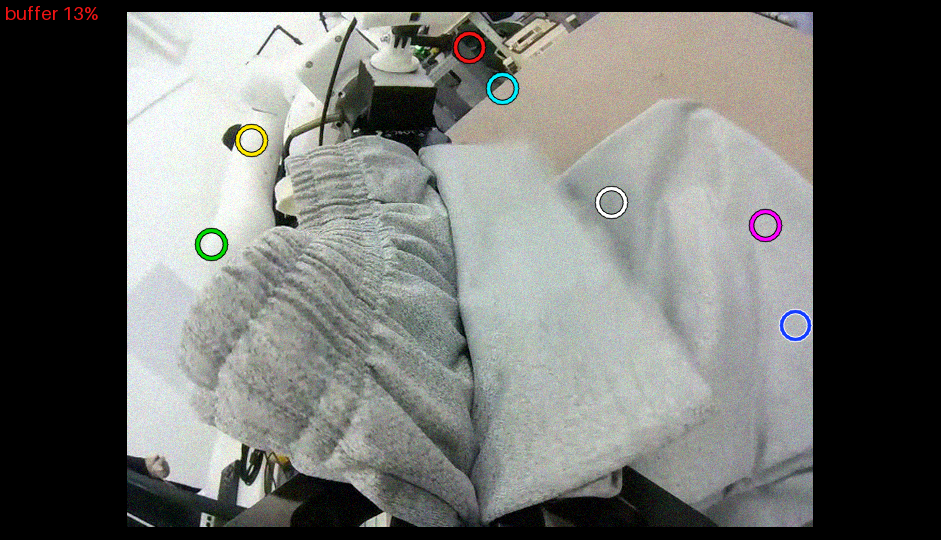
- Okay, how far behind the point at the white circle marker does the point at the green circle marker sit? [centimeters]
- roughly 25.5 cm
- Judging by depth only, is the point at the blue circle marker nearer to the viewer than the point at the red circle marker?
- yep
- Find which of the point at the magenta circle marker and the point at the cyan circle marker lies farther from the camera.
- the point at the cyan circle marker
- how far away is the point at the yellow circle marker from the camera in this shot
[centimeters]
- roughly 67.3 cm
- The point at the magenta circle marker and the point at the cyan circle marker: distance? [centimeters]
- roughly 55.4 cm
